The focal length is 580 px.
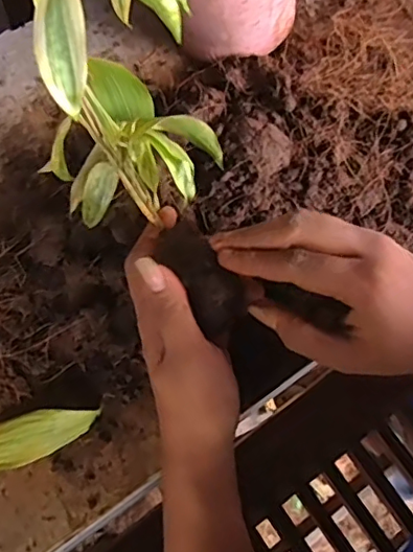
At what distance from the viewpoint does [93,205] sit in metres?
0.408

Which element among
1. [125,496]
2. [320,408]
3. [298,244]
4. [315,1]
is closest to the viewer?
[298,244]

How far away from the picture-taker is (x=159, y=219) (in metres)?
0.380

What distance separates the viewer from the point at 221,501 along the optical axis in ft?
1.152

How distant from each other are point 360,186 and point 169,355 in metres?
0.218

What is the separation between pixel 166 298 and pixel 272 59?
24.8 cm

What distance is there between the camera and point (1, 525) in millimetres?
390

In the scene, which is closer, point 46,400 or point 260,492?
point 46,400

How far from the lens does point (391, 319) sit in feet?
1.042

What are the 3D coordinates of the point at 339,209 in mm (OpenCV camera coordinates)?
(104, -52, 456)

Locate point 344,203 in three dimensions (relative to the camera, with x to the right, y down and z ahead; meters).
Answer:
(0.108, -0.057, 0.456)

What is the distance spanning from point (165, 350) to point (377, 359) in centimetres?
12.2

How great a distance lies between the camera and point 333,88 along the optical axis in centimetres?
45.7

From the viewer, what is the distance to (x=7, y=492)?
39.6cm

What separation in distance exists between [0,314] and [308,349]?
0.215m

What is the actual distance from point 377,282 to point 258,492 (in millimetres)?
333

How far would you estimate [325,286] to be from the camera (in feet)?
1.057

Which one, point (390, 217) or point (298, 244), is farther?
point (390, 217)

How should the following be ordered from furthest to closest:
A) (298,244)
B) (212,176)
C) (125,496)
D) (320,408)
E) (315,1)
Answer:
(320,408)
(315,1)
(212,176)
(125,496)
(298,244)

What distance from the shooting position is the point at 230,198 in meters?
0.433

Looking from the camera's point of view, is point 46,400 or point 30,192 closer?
point 46,400

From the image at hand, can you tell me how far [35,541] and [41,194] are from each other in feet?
0.804

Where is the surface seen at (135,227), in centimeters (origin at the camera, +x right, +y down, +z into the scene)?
(-5.0, -3.4, 40.5)
